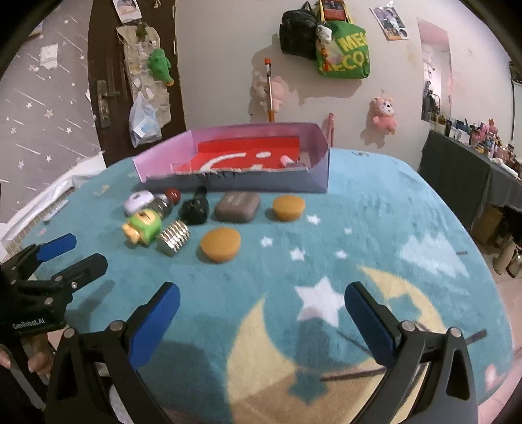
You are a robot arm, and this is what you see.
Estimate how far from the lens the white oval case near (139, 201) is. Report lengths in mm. 248 mm
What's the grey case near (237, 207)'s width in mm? 50 mm
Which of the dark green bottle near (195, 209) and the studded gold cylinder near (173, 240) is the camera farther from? the dark green bottle
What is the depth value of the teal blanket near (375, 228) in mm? 192 mm
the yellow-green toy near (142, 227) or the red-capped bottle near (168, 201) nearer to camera the yellow-green toy
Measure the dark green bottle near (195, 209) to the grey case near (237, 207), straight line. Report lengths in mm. 49 mm
